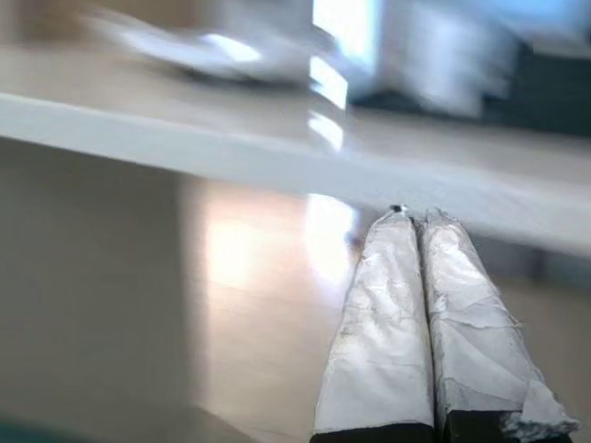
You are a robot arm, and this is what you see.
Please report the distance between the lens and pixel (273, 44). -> 65.7 cm.
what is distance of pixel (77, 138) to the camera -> 52.6 cm.
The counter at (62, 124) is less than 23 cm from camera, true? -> No.
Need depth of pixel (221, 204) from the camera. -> 290.5 cm.
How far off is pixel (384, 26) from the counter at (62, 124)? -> 185.1 cm.
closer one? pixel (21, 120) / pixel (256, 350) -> Pixel (21, 120).
